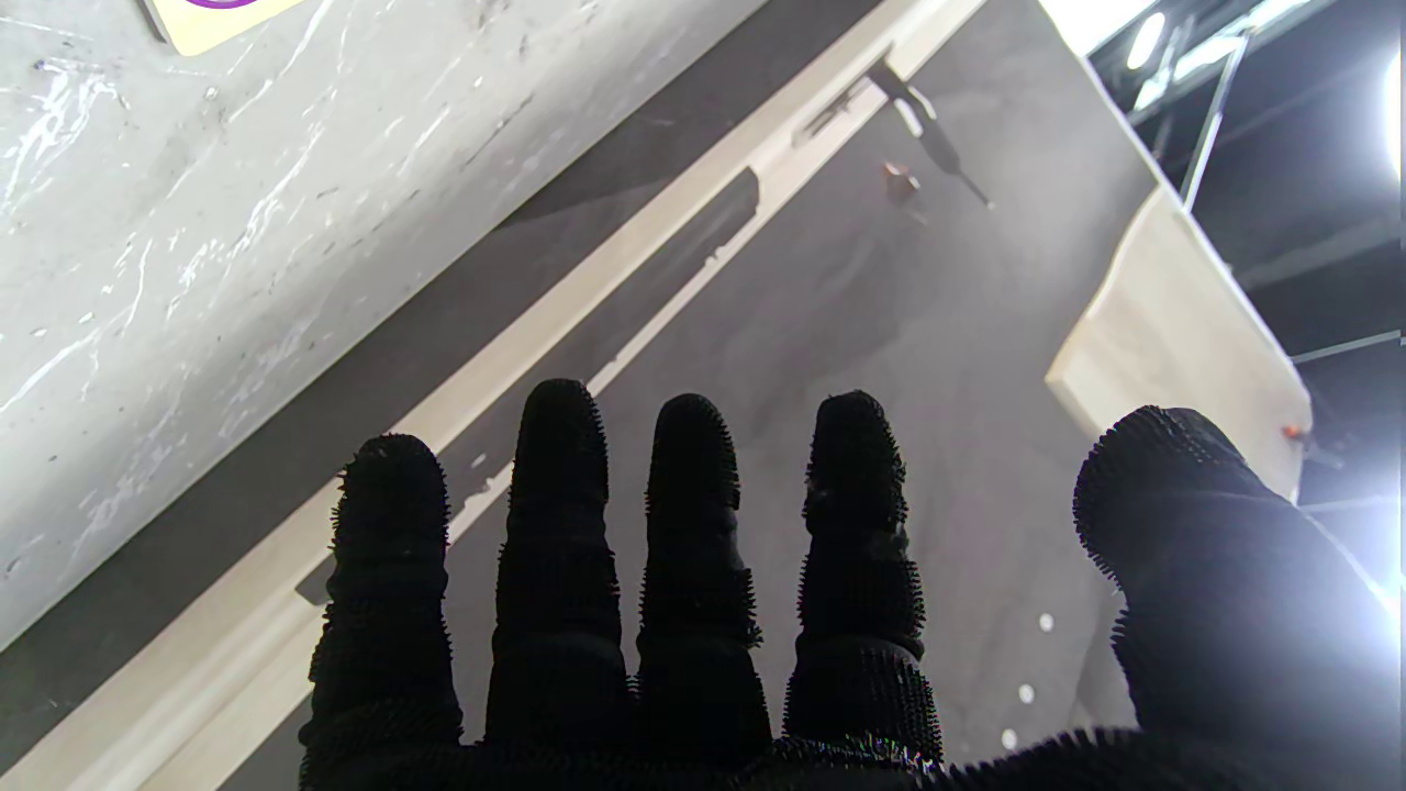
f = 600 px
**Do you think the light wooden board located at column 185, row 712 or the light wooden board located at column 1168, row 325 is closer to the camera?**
the light wooden board located at column 185, row 712

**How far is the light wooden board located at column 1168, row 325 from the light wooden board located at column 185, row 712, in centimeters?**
126.4 cm

